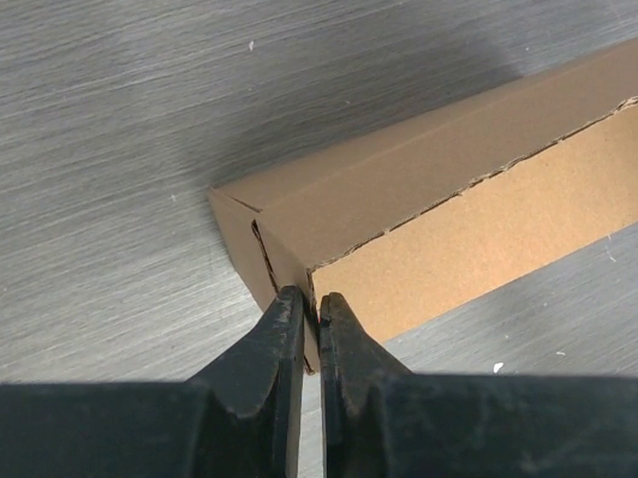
Between pixel (x=111, y=245) and pixel (x=415, y=55), how far is it, in cm? Round it. Leave out the unit. -> 25
I need the depth offset of pixel (x=630, y=308) relative to pixel (x=111, y=245), please. [cm] Round it. Leave out the unit. -> 14
Say how far pixel (x=630, y=308) is from pixel (x=625, y=82). [cm] Round it. Leave out the unit. -> 36
